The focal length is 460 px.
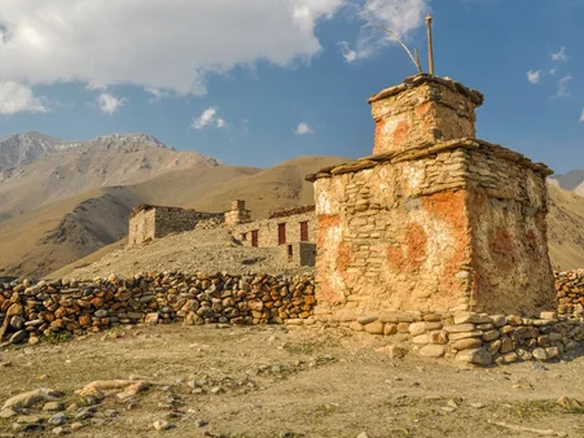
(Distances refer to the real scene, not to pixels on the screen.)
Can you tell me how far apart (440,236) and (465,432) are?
4.24 m

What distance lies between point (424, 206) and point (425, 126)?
2.60 m

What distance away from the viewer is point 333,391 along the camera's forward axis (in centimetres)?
556

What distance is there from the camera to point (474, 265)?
7730 mm

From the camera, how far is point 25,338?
9.23 meters

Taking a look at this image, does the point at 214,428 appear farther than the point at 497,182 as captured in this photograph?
No

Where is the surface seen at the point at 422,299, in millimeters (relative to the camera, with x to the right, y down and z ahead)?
(2330, 1438, 8160)

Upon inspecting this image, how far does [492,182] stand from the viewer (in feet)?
27.4

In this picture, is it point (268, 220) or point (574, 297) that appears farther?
point (268, 220)

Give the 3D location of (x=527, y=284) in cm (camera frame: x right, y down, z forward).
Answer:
(449, 124, 870)

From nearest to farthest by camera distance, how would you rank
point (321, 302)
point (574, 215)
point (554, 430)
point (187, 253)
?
point (554, 430)
point (321, 302)
point (187, 253)
point (574, 215)

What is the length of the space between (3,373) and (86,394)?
7.45 feet

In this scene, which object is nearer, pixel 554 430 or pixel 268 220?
pixel 554 430

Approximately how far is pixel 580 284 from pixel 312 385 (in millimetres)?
12864

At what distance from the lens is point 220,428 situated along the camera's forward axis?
4.32 metres

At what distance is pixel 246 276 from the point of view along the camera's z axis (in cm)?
1207

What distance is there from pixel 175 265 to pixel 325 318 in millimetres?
15079

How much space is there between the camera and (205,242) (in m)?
30.7

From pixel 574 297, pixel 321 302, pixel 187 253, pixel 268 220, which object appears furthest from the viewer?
pixel 268 220

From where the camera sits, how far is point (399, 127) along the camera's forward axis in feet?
34.9

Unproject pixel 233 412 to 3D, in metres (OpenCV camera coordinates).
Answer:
(-0.60, 1.99, 4.76)

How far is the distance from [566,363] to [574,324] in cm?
155

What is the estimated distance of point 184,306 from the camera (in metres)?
11.1
